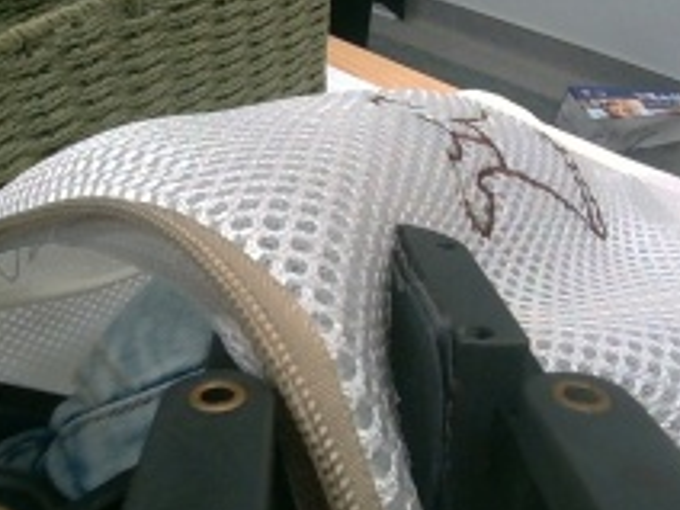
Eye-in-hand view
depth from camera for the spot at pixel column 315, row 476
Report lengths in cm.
7.6 centimeters

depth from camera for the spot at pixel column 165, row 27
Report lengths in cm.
31.9 centimeters

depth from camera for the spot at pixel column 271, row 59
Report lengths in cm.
38.6 centimeters

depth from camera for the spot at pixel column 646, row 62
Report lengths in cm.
152.5 centimeters

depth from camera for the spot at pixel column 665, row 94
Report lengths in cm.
150.1 centimeters

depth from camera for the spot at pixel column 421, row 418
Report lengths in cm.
8.3 centimeters

